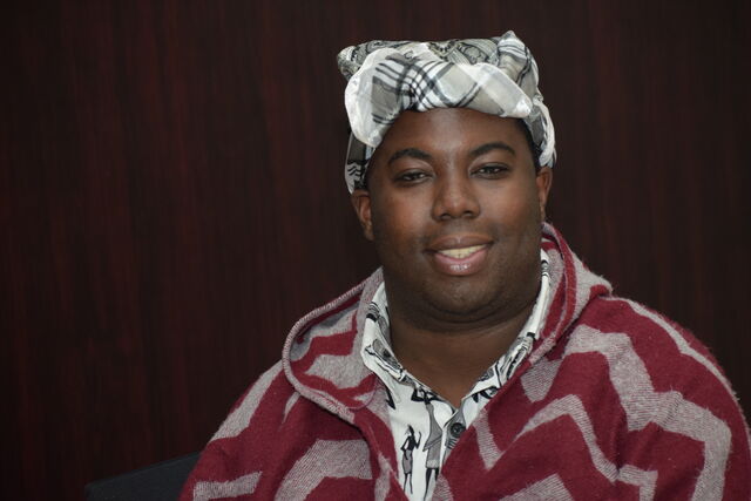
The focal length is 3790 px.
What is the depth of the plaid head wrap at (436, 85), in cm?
337.0
